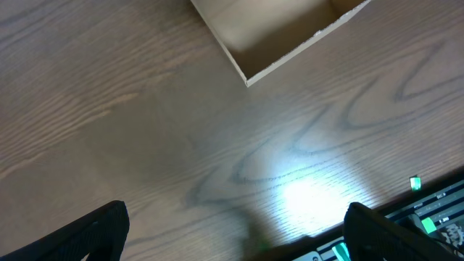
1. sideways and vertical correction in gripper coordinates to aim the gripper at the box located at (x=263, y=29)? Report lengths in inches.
1.9 inches to the right, 2.1 inches up
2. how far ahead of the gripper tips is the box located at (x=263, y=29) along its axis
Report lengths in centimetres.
35.2 centimetres
